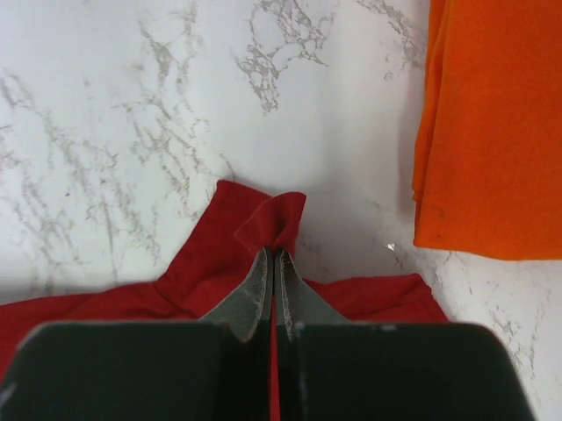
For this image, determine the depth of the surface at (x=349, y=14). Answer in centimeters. ~23.8 cm.
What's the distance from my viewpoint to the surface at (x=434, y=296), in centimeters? ~24.6 cm.
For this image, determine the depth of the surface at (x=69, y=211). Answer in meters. ~0.296 m.
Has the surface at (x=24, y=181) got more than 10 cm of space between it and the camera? Yes.
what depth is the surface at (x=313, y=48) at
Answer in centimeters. ~24.5 cm.
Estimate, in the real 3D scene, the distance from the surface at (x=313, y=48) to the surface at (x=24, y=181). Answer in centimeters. ~27.3 cm.
